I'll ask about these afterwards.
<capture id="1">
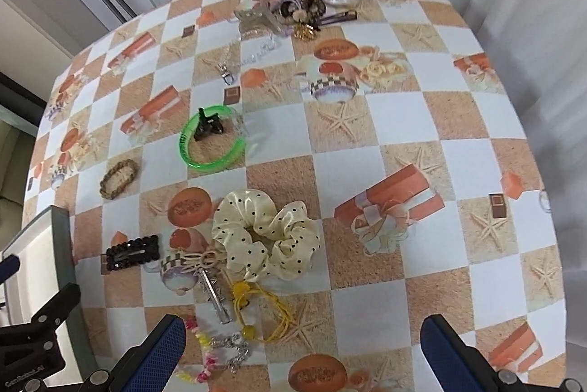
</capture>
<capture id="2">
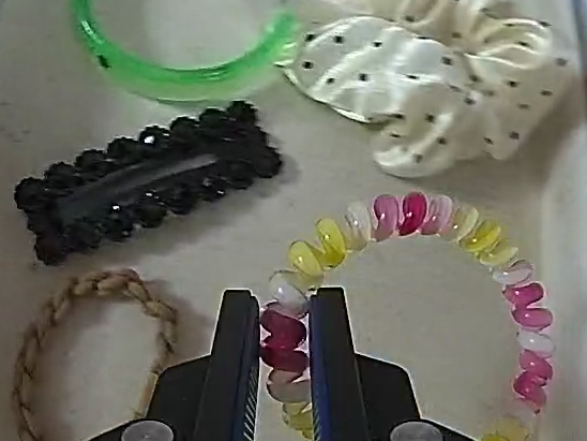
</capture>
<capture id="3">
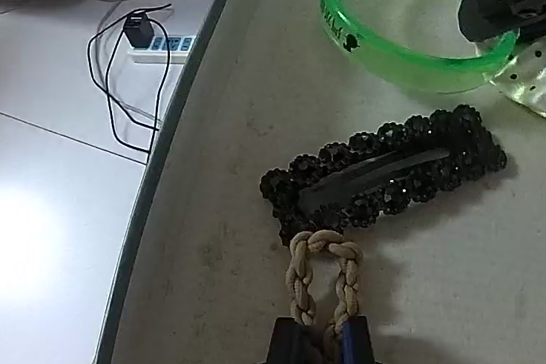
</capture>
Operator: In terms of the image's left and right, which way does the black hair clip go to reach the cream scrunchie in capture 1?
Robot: right
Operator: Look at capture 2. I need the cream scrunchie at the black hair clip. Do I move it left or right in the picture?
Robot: left
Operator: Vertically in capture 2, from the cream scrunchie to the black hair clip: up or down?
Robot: down
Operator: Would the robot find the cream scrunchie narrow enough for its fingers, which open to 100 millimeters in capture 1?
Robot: yes
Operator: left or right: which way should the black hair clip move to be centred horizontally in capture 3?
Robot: left
